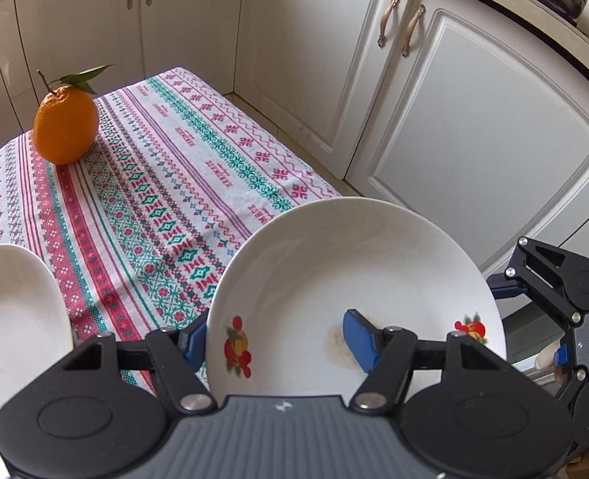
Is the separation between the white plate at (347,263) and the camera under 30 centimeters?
yes

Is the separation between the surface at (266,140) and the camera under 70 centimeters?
yes

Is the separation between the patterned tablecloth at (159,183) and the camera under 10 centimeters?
no

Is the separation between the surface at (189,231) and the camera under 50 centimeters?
yes

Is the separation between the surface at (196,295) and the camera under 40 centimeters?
yes

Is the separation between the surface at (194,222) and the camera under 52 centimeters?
yes

